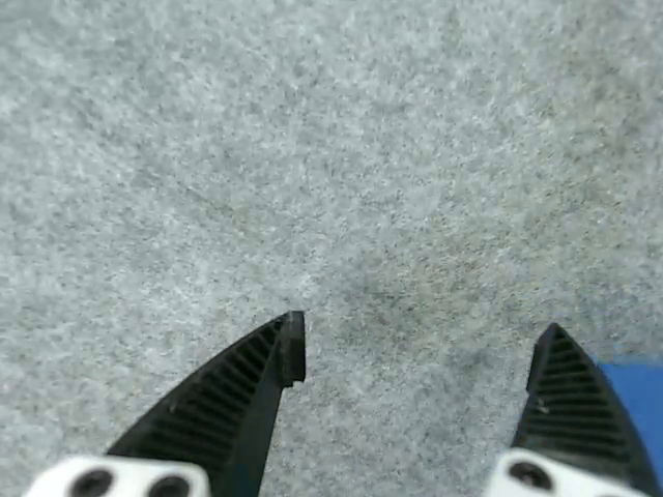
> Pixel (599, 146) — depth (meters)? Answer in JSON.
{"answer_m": 0.140}
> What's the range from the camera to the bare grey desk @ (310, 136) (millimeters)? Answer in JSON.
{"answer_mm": 140}
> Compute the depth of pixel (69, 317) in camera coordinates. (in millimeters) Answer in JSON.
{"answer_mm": 152}
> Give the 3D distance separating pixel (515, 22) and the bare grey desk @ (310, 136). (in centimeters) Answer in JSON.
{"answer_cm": 6.7}
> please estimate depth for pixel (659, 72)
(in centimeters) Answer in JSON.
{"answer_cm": 13.5}
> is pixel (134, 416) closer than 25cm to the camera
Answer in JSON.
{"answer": true}
